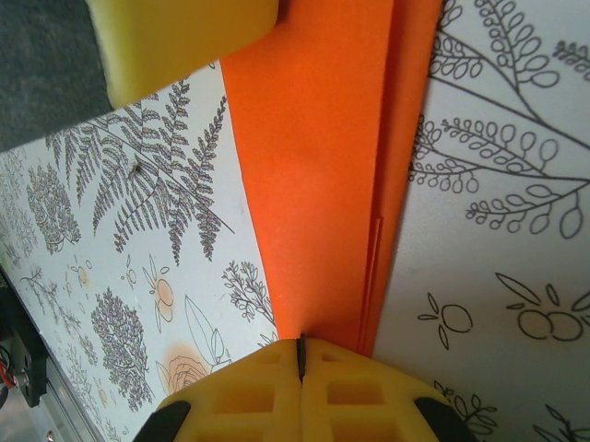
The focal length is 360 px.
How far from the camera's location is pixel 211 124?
0.335 ft

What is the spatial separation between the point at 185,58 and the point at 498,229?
2.44 inches

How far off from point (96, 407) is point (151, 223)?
0.504 ft

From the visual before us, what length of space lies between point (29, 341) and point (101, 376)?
112 mm

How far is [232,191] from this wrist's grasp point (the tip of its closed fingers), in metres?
0.05

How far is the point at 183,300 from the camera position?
0.423ft

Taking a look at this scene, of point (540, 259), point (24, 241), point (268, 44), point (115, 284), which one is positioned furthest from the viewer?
point (24, 241)

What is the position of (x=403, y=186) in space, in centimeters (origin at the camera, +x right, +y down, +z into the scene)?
(2.0, -0.7, 6.9)

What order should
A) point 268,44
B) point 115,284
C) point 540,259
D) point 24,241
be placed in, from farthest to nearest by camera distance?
point 24,241, point 115,284, point 268,44, point 540,259

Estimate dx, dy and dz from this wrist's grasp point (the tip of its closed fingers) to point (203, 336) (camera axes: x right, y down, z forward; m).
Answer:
(-0.034, 0.005, 0.032)

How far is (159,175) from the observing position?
0.12m

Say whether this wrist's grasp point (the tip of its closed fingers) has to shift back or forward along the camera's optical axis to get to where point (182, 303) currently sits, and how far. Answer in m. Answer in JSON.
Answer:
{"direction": "forward", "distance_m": 0.037}

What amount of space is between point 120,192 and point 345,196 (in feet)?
0.35

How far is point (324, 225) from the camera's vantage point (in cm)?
7.9

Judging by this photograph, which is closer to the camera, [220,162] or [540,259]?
[540,259]

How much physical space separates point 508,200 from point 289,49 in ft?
0.17

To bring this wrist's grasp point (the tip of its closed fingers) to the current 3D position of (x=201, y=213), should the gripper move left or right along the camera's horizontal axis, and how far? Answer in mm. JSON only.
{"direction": "left", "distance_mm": 31}

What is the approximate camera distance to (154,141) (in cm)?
12.2

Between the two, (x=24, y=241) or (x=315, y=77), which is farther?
(x=24, y=241)

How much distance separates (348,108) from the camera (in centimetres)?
7.0

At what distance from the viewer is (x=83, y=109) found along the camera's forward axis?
6.0 centimetres

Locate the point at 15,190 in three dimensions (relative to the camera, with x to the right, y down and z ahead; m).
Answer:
(-0.189, -0.020, 0.238)

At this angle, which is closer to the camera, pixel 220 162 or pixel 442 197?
pixel 442 197

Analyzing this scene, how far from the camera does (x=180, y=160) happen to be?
11.5cm

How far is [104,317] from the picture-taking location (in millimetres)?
180

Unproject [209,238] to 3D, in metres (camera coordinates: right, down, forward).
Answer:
(-0.027, 0.005, 0.112)
